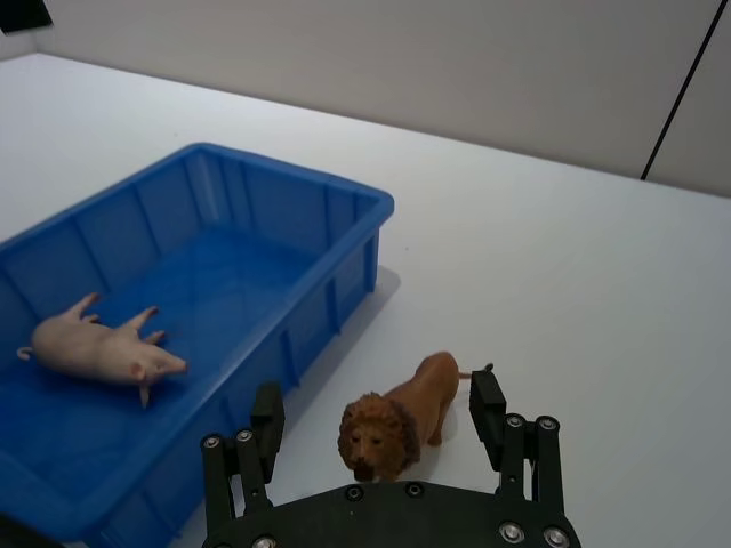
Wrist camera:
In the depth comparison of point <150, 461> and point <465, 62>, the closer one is point <150, 461>.
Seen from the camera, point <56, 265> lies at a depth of 27.6 centimetres.
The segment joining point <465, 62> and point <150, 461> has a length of 46.0 centimetres.
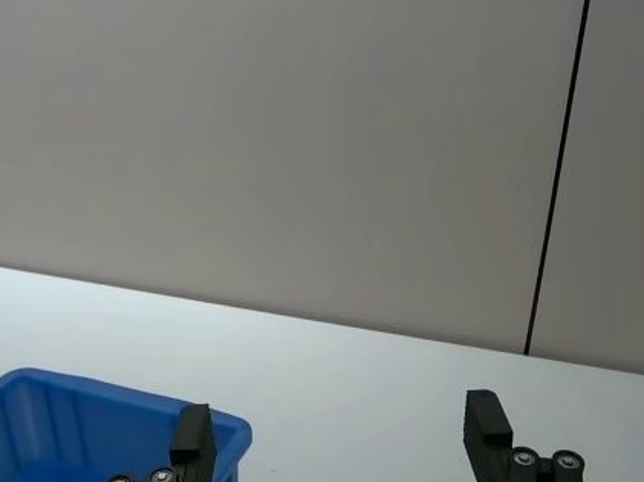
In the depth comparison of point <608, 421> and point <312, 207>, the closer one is point <608, 421>.
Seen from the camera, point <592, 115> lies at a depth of 46.9 centimetres.
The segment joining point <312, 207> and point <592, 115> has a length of 25.2 centimetres.
